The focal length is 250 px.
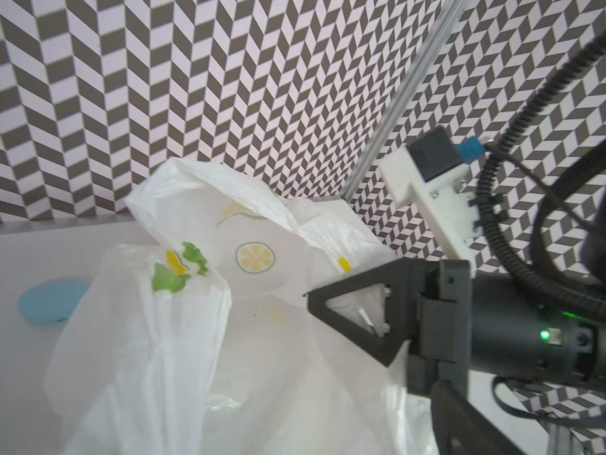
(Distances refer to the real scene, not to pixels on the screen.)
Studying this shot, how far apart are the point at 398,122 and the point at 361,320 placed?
25.62 inches

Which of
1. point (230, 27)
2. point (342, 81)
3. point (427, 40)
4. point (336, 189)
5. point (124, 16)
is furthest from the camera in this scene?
point (336, 189)

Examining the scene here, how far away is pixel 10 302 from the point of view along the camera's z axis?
0.931ft

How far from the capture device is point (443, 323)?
126 mm

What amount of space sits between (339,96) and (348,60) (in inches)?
2.57

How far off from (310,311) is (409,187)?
10.7 centimetres

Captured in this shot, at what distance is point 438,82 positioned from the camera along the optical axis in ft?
1.986

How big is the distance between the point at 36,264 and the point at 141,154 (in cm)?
19.0

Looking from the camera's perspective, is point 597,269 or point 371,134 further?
point 371,134

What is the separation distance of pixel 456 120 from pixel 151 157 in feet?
2.080

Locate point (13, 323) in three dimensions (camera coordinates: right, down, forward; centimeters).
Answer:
(-31.8, 9.8, 27.2)

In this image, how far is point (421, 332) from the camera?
0.433ft

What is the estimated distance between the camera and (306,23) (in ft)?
1.357

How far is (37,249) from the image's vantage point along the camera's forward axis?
1.087ft

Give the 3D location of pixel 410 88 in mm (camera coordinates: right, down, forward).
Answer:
(266, -316, 640)

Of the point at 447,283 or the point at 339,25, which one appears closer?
the point at 447,283

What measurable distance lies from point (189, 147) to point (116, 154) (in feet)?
0.344

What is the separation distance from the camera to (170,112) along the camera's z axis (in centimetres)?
38.3

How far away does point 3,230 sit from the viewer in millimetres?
341

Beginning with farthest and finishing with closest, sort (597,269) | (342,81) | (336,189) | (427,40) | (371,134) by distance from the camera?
(336,189) > (371,134) > (427,40) > (342,81) > (597,269)

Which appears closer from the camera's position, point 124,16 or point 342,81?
point 124,16

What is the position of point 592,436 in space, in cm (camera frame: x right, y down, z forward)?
(61.0, 41.1, 49.7)

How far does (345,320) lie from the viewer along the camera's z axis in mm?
159
